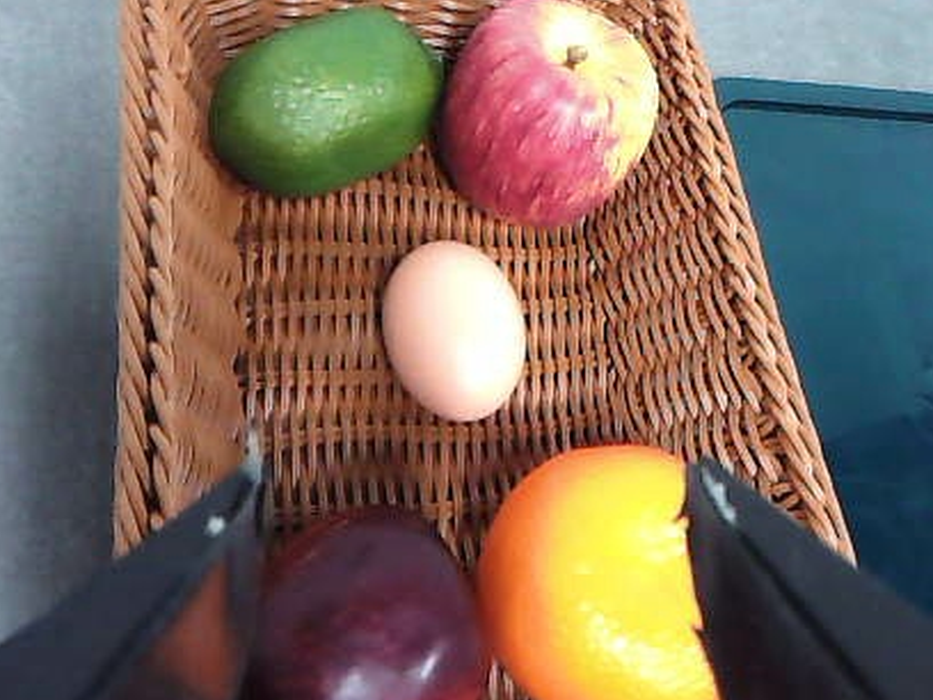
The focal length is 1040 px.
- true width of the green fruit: 2.0 in
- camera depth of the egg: 12.2 in
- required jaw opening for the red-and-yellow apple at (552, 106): 2.7 in
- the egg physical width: 1.7 in
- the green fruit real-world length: 3.0 in
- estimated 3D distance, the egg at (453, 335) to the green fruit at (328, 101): 3.2 in
